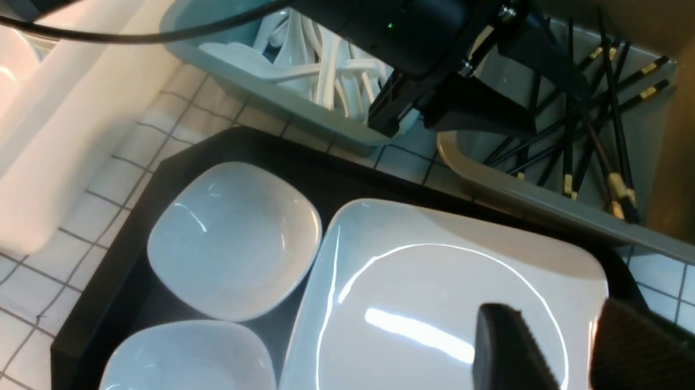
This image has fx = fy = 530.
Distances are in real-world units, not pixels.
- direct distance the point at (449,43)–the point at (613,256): 27.7 cm.
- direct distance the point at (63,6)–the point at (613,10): 50.8 cm.
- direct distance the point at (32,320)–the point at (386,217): 29.7 cm.
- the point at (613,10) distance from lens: 53.8 cm.
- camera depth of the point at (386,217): 45.4 cm.
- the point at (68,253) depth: 45.6 cm.
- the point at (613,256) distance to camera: 44.3 cm.
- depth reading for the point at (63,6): 23.8 cm.
